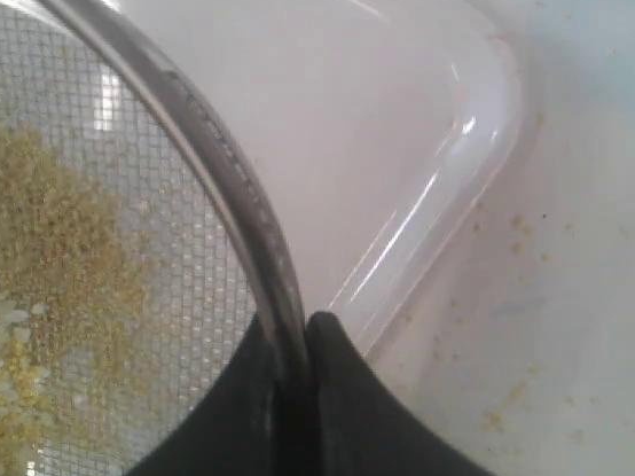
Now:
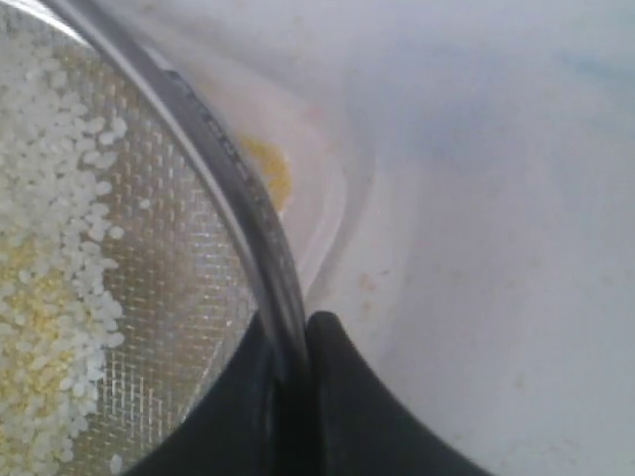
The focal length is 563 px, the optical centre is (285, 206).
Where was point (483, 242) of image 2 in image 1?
out of view
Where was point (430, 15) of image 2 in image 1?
out of view
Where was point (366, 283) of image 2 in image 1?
[522, 225]
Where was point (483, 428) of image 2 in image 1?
[616, 400]
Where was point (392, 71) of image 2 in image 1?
[601, 0]
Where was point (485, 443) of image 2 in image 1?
[615, 416]
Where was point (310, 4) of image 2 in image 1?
out of view
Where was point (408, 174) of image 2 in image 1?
[595, 114]
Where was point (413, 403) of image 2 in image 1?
[545, 360]
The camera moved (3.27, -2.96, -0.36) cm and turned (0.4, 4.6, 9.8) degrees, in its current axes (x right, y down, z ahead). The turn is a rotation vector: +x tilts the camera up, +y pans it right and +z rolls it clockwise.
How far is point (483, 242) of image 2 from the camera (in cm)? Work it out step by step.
Match in image 1: out of view, so can't triangulate
Depth ~ 18.0 cm
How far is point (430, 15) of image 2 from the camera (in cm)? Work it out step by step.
Match in image 1: out of view, so can't triangulate
Depth ~ 16.7 cm
